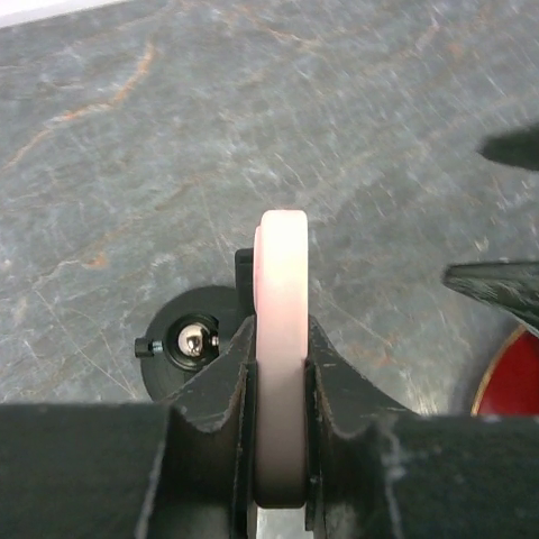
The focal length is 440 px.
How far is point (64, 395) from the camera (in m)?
0.358
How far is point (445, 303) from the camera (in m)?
0.367
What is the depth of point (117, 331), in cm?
36.9
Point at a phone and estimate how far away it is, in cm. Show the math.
Position in the image: (284, 281)
Endpoints: (280, 210), (280, 506)
Size in pixels = 506 − 210 = 296 px
True size ≈ 6.8 cm
Distance = focal length × true size / size in pixels = 440 × 6.8 / 296 = 10.1 cm
